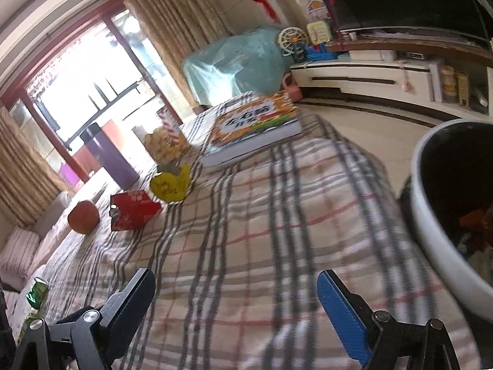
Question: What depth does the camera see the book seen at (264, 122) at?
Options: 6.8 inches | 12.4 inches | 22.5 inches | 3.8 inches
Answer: 12.4 inches

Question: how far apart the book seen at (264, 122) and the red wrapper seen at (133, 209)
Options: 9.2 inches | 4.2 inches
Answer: 9.2 inches

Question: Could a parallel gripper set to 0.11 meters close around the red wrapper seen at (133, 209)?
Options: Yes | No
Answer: Yes

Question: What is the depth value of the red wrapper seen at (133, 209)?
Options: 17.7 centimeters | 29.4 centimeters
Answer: 29.4 centimeters

